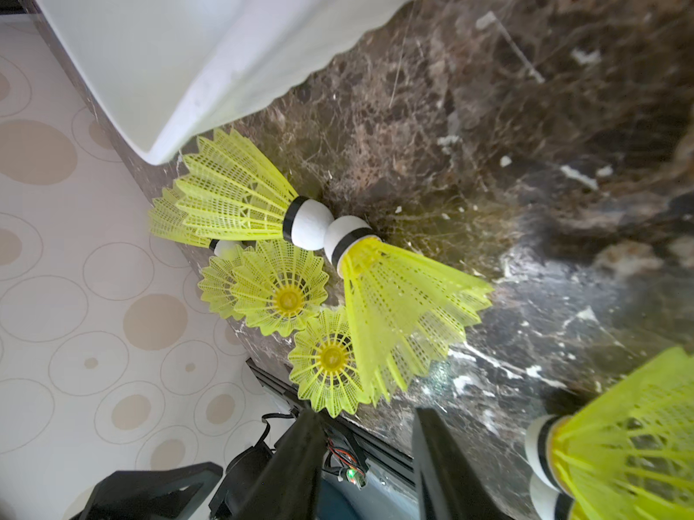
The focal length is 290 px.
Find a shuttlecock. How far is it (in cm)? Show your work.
Location: (240, 203)
Opposite edges: (220, 238), (279, 171)
Size in pixels = sqrt((279 - 220)**2 + (238 - 171)**2) = 89 px
Real size ~ 5.0 cm
Depth = focal length * real size / size in pixels = 290 * 5.0 / 89 = 16.3 cm
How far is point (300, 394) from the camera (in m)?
0.190
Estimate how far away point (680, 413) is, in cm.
9.3
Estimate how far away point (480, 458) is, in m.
0.195
